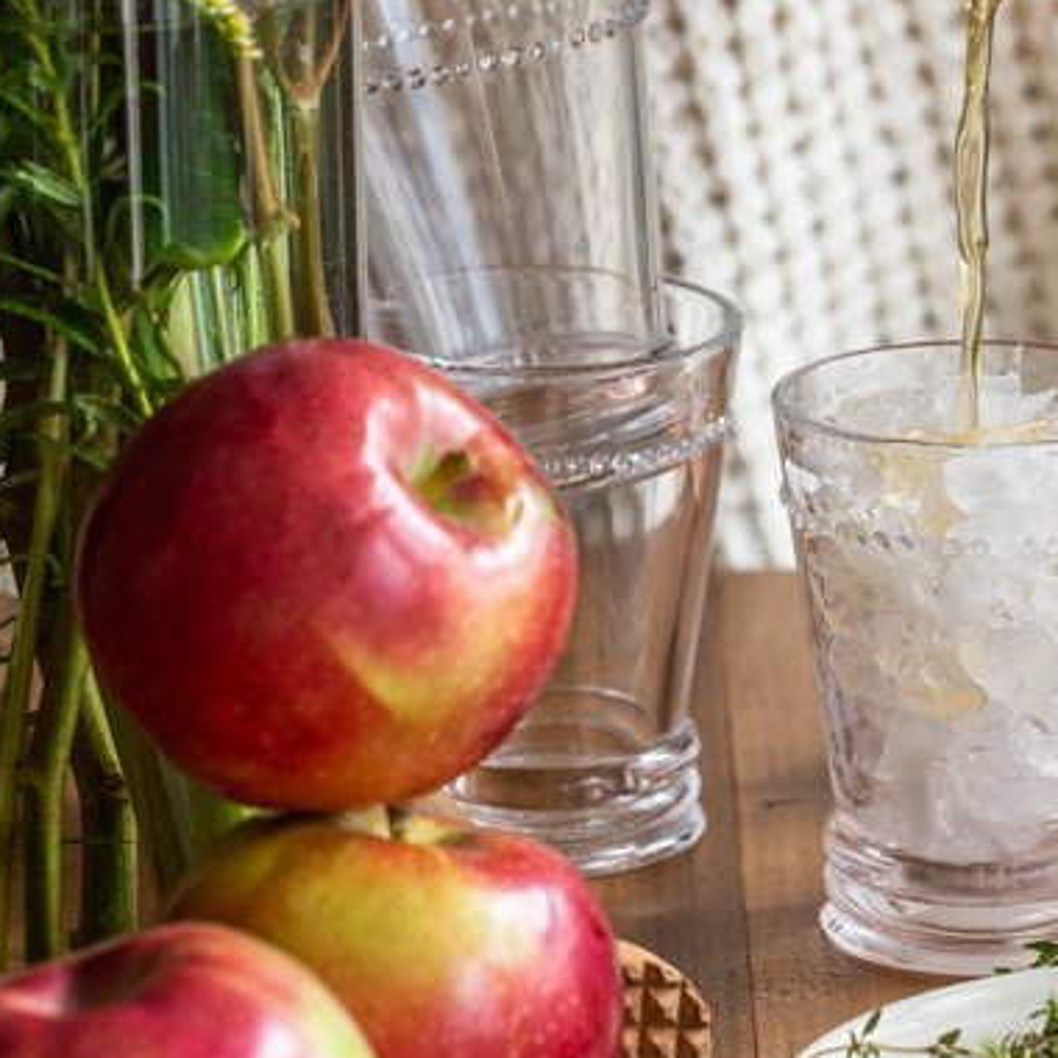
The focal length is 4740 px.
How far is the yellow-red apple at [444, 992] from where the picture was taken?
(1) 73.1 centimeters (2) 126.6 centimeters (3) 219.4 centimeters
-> 1
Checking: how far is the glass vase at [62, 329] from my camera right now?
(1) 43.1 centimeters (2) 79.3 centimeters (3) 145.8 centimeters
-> 2
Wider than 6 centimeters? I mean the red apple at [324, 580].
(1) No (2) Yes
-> 2
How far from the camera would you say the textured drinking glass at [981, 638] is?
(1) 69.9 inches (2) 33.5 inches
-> 2
